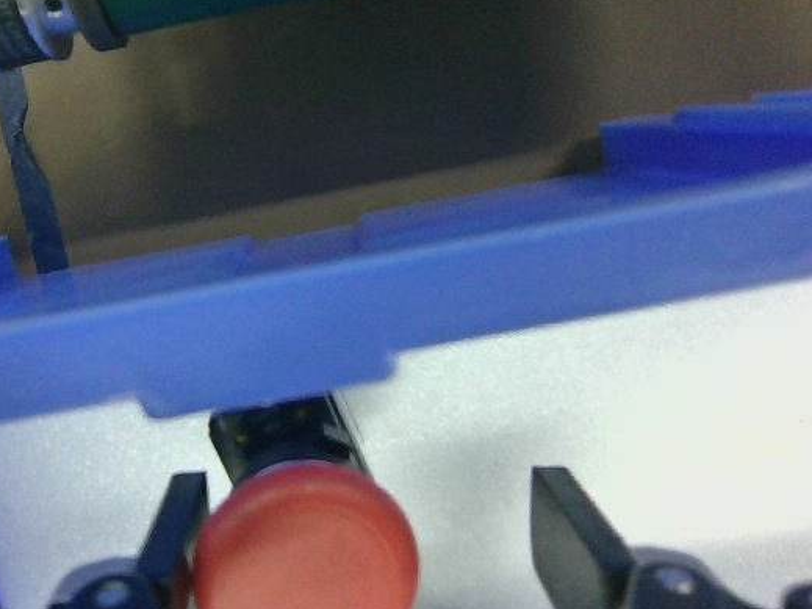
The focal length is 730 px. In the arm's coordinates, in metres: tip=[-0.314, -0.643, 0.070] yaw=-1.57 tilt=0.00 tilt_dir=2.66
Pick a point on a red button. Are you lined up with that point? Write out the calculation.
Red button: at (308, 540)
Spot straight below the gripper: (368, 501)
Gap right in the picture ~ -0.012 m
Gap up in the picture ~ 0.010 m (as if seen from straight overhead; perspective puts the point's pixel below the landing spot)
Picture right, in the arm's axes = (cos(yaw), sin(yaw)) = (cos(-1.57), sin(-1.57)) = (0.001, -1.000)
Picture up, in the arm's axes = (-sin(yaw), cos(yaw)) = (1.000, 0.001)
Move = gap right * picture right + gap up * picture up = -0.012 * (0.001, -1.000) + 0.010 * (1.000, 0.001) = (0.010, 0.012) m
New position = tip + move = (-0.314, -0.643) + (0.010, 0.012) = (-0.304, -0.631) m
Length of the move = sqrt(0.010**2 + 0.012**2) = 0.016 m
Lined up (within 0.02 m)? 0.016 < 0.02, so yes
